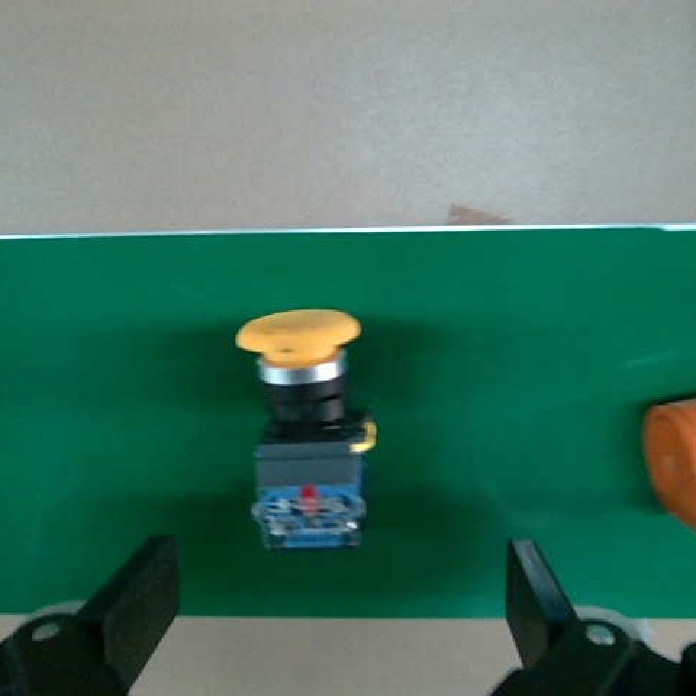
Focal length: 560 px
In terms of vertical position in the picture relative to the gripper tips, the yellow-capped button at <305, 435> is further up.
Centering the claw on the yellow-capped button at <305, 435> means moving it 1 centimeter left and 3 centimeters up.
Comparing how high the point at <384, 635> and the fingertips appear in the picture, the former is lower.
